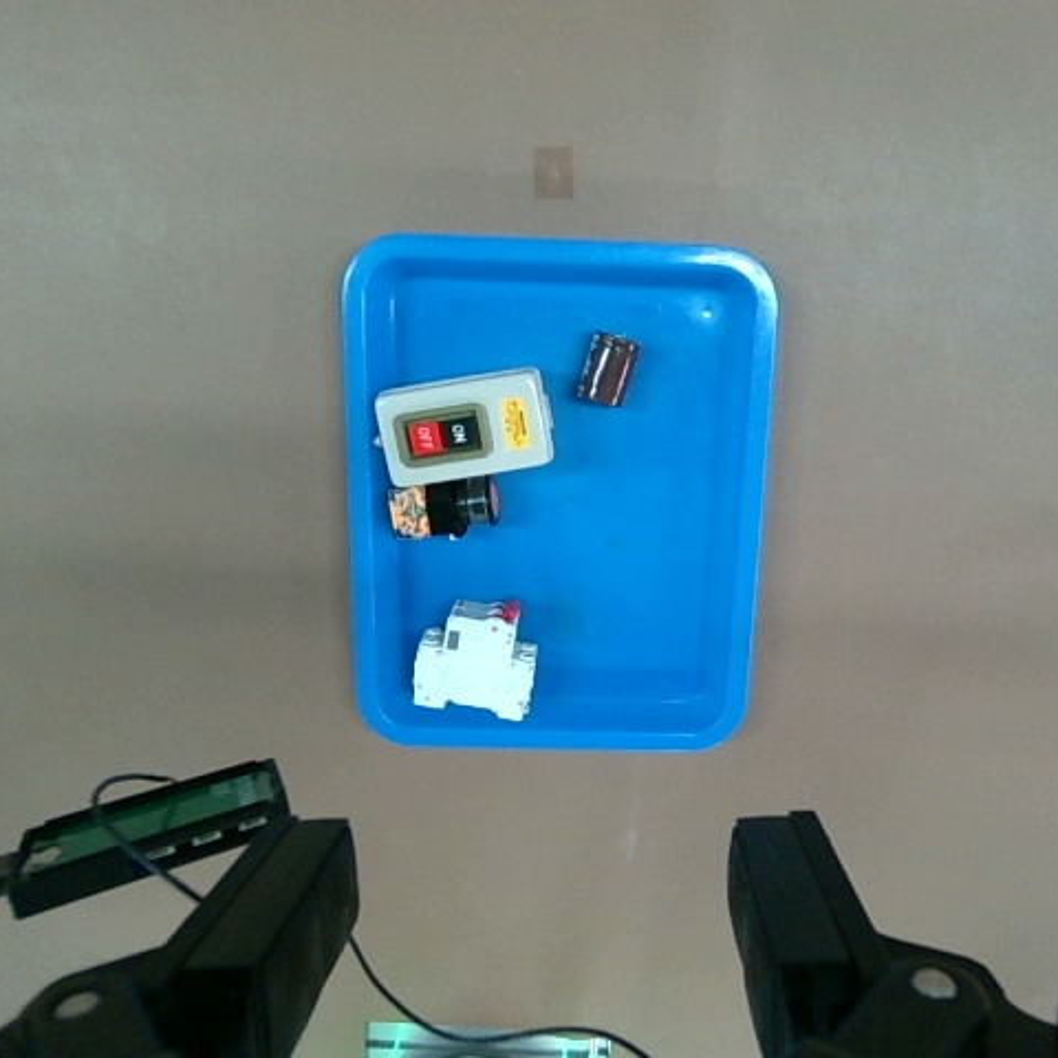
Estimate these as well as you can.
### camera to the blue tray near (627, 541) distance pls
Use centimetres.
about 58.3 centimetres

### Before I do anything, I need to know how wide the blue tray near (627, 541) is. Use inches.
about 10.4 inches

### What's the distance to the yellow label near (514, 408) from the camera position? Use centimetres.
about 50.8 centimetres

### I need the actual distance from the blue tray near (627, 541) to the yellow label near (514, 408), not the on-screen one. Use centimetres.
about 12.9 centimetres

